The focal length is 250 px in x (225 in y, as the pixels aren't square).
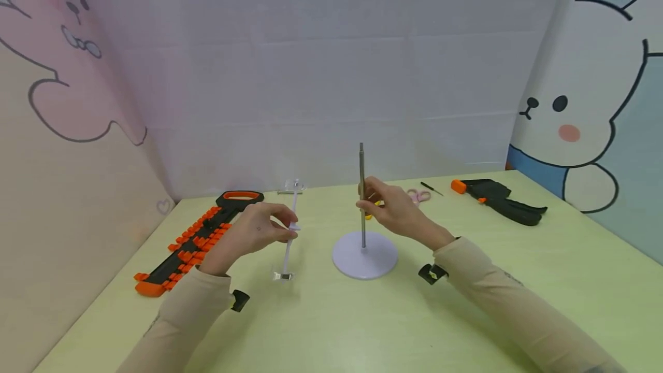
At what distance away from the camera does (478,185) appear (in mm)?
636

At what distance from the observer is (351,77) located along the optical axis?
1.828 feet

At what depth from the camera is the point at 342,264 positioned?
470 mm

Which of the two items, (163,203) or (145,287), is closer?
(145,287)

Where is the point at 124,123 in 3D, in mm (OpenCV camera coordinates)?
(-493, -165, 584)

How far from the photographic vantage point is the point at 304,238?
21.40 inches

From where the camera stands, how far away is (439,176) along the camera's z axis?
706 millimetres

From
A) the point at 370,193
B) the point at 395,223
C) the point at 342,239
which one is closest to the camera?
the point at 395,223

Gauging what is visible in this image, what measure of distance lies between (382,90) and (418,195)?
300mm

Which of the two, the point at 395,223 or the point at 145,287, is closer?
the point at 395,223

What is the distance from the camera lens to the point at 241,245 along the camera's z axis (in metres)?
0.33

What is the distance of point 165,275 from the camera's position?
46.5 cm

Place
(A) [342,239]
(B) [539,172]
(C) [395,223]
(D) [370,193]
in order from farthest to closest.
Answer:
(B) [539,172]
(A) [342,239]
(D) [370,193]
(C) [395,223]

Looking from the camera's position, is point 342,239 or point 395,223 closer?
point 395,223

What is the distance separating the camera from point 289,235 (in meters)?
0.40

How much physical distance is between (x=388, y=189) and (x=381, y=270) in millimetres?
181

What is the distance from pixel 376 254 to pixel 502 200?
352 millimetres

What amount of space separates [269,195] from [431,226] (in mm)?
473

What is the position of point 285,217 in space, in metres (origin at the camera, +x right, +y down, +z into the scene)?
(-0.079, 0.058, 0.415)

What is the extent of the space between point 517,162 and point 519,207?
21.0 centimetres

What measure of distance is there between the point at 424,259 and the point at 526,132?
0.51 m

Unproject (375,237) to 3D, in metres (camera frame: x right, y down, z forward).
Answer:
(0.086, 0.115, 0.505)

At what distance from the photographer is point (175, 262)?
0.50 metres
